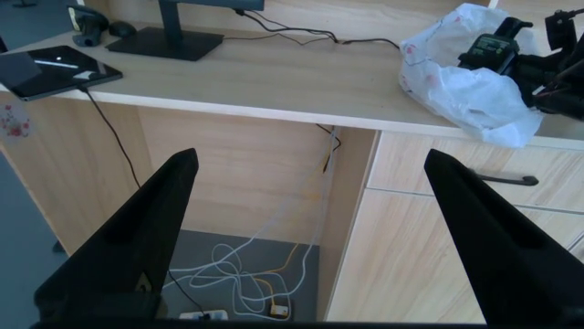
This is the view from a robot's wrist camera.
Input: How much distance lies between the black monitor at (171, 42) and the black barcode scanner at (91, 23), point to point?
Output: 20.9 centimetres
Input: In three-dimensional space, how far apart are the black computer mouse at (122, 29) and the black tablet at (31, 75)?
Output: 28.9 centimetres
